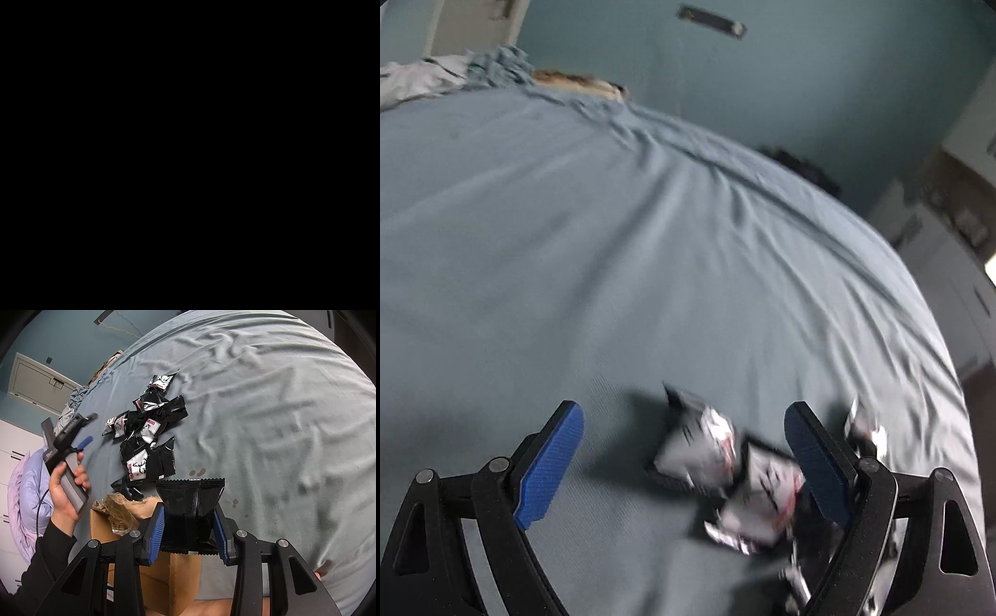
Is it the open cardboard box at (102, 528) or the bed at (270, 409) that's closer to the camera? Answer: bed
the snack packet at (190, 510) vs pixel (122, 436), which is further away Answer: pixel (122, 436)
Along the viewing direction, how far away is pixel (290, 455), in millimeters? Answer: 147
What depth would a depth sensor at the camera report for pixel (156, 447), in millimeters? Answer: 259
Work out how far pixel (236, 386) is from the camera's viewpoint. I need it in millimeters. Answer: 204
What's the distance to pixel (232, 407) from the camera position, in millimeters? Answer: 201
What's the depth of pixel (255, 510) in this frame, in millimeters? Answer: 160
